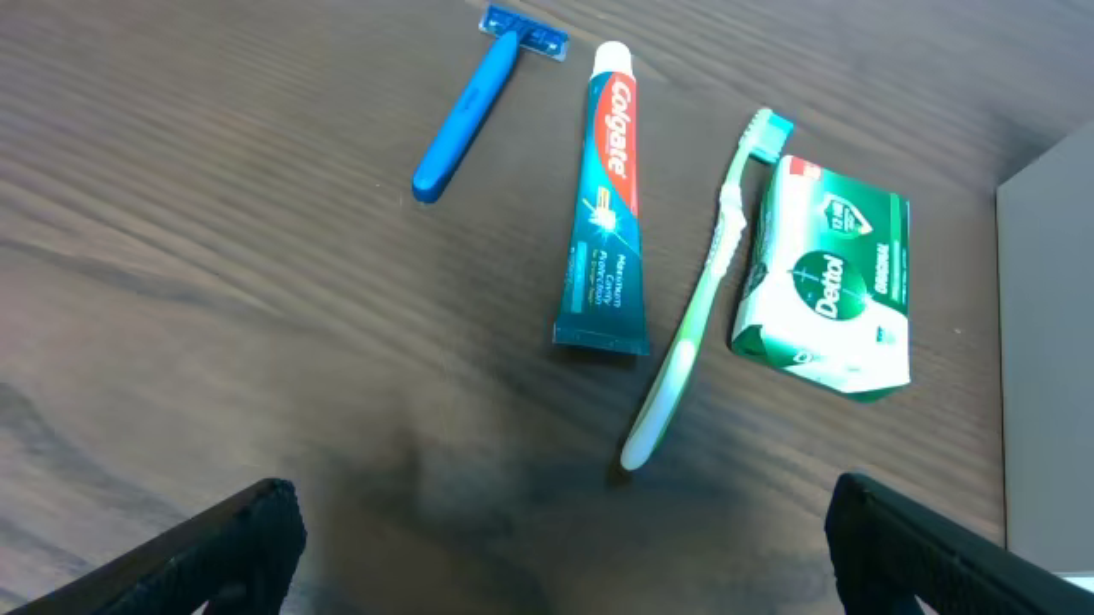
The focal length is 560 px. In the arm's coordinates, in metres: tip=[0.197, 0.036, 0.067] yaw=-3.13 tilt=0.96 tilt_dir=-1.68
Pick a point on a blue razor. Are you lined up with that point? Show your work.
Blue razor: pixel (522, 33)
Spot straight below the gripper: (500, 547)
Gap right in the picture ~ -0.001 m
Gap up in the picture ~ 0.219 m
Picture right, in the arm's axes = (cos(yaw), sin(yaw)) = (cos(-3.13), sin(-3.13)) = (-1.000, -0.012)
Picture up, in the arm's axes = (-sin(yaw), cos(yaw)) = (0.012, -1.000)
Move = gap right * picture right + gap up * picture up = -0.001 * (-1.000, -0.012) + 0.219 * (0.012, -1.000) = (0.004, -0.219) m
New position = tip + move = (0.197, 0.036) + (0.004, -0.219) = (0.201, -0.183) m
Length of the move = sqrt(0.004**2 + (-0.219)**2) = 0.219 m
Lined up (within 0.02 m)? 0.219 >= 0.02, so no
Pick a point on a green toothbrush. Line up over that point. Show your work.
Green toothbrush: pixel (770, 128)
Spot straight below the gripper: (500, 547)
Gap right in the picture ~ 0.114 m
Gap up in the picture ~ 0.178 m
Picture right, in the arm's axes = (cos(yaw), sin(yaw)) = (cos(-3.13), sin(-3.13)) = (-1.000, -0.012)
Picture up, in the arm's axes = (-sin(yaw), cos(yaw)) = (0.012, -1.000)
Move = gap right * picture right + gap up * picture up = 0.114 * (-1.000, -0.012) + 0.178 * (0.012, -1.000) = (-0.112, -0.179) m
New position = tip + move = (0.197, 0.036) + (-0.112, -0.179) = (0.085, -0.143) m
Length of the move = sqrt((-0.112)**2 + (-0.179)**2) = 0.211 m
Lined up before the move (within 0.02 m)? 0.211 >= 0.02, so no
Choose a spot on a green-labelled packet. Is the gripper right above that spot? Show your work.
Green-labelled packet: pixel (823, 315)
Spot straight below the gripper: (500, 547)
Gap right in the picture ~ 0.103 m
Gap up in the picture ~ 0.072 m
Picture right, in the arm's axes = (cos(yaw), sin(yaw)) = (cos(-3.13), sin(-3.13)) = (-1.000, -0.012)
Picture up, in the arm's axes = (-sin(yaw), cos(yaw)) = (0.012, -1.000)
Move = gap right * picture right + gap up * picture up = 0.103 * (-1.000, -0.012) + 0.072 * (0.012, -1.000) = (-0.102, -0.073) m
New position = tip + move = (0.197, 0.036) + (-0.102, -0.073) = (0.095, -0.037) m
Length of the move = sqrt((-0.102)**2 + (-0.073)**2) = 0.125 m
Lined up (within 0.02 m)? 0.125 >= 0.02, so no
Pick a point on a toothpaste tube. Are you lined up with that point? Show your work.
Toothpaste tube: pixel (602, 318)
Spot straight below the gripper: (500, 547)
Gap right in the picture ~ 0.031 m
Gap up in the picture ~ 0.074 m
Picture right, in the arm's axes = (cos(yaw), sin(yaw)) = (cos(-3.13), sin(-3.13)) = (-1.000, -0.012)
Picture up, in the arm's axes = (-sin(yaw), cos(yaw)) = (0.012, -1.000)
Move = gap right * picture right + gap up * picture up = 0.031 * (-1.000, -0.012) + 0.074 * (0.012, -1.000) = (-0.030, -0.074) m
New position = tip + move = (0.197, 0.036) + (-0.030, -0.074) = (0.167, -0.038) m
Length of the move = sqrt((-0.030)**2 + (-0.074)**2) = 0.080 m
Lined up (within 0.02 m)? 0.080 >= 0.02, so no
